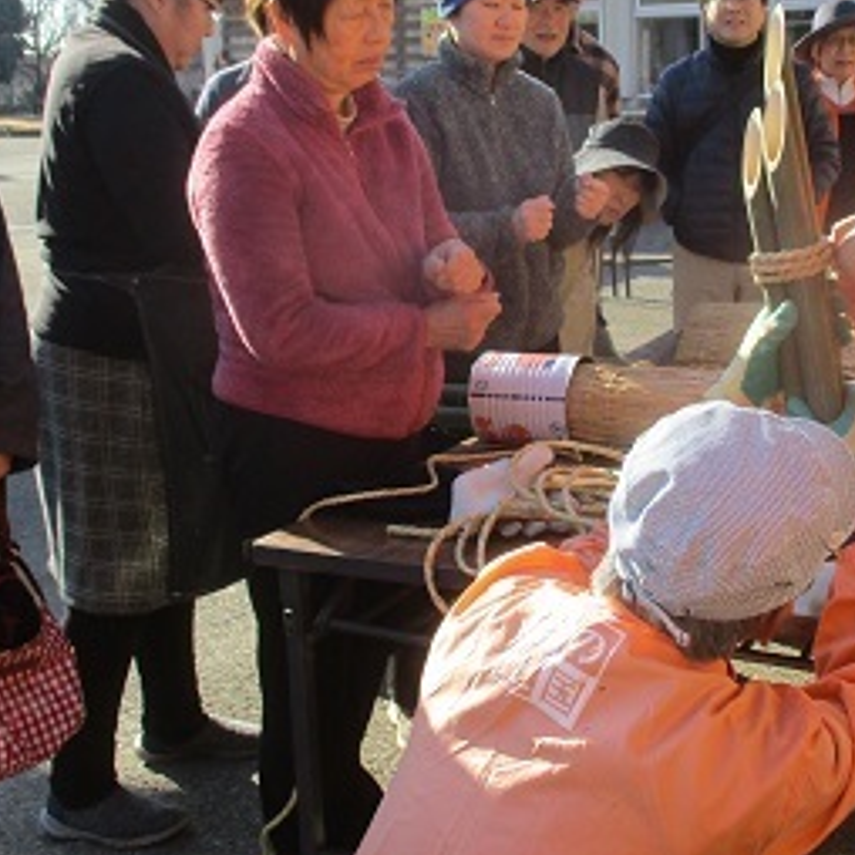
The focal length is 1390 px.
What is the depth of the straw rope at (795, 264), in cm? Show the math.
Endpoints: (749, 268), (832, 255)
Actual size ≈ 11.3 cm
Size in pixels = √((832 − 749)² + (268 − 255)²) = 84 px
Depth = focal length × actual size / size in pixels = 1390 × 11.3 / 84 = 187.0 cm
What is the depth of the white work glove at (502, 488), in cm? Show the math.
Endpoints: (450, 504), (554, 460)
Actual size ≈ 18.1 cm
Size in pixels = √((554 − 450)² + (504 − 460)²) = 113 px
Depth = focal length × actual size / size in pixels = 1390 × 18.1 / 113 = 222.6 cm
